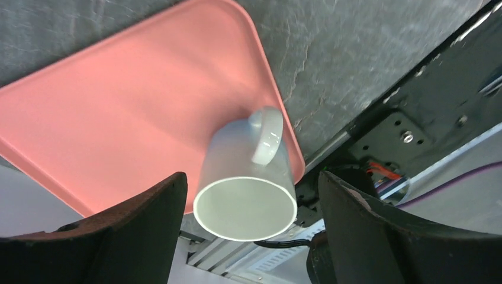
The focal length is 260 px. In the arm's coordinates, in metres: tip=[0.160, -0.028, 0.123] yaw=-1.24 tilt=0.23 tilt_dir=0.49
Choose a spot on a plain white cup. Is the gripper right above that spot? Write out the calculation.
Plain white cup: pixel (244, 202)
Spot straight below the gripper: (256, 88)
Error right in the picture ≈ -0.012 m
Error up in the picture ≈ -0.100 m
Picture right, in the arm's axes = (cos(yaw), sin(yaw)) = (cos(-1.24), sin(-1.24)) = (0.325, -0.946)
Picture up, in the arm's axes = (-sin(yaw), cos(yaw)) = (0.946, 0.325)
Move = error right × picture right + error up × picture up = -0.012 × (0.325, -0.946) + (-0.100) × (0.946, 0.325) = (-0.099, -0.021) m
New position = tip + move = (0.160, -0.028) + (-0.099, -0.021) = (0.061, -0.049) m
Distance to move = √((-0.099)² + (-0.021)²) = 0.101 m
Lined up (within 0.02 m)? 0.101 ≥ 0.02, so no
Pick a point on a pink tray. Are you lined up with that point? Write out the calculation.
Pink tray: pixel (112, 118)
Spot straight below the gripper: (256, 88)
Error right in the picture ≈ -0.150 m
Error up in the picture ≈ -0.032 m
Picture right, in the arm's axes = (cos(yaw), sin(yaw)) = (cos(-1.24), sin(-1.24)) = (0.325, -0.946)
Picture up, in the arm's axes = (-sin(yaw), cos(yaw)) = (0.946, 0.325)
Move = error right × picture right + error up × picture up = -0.150 × (0.325, -0.946) + (-0.032) × (0.946, 0.325) = (-0.079, 0.132) m
New position = tip + move = (0.160, -0.028) + (-0.079, 0.132) = (0.081, 0.104) m
Distance to move = √((-0.079)² + 0.132²) = 0.154 m
Lined up (within 0.02 m)? 0.154 ≥ 0.02, so no
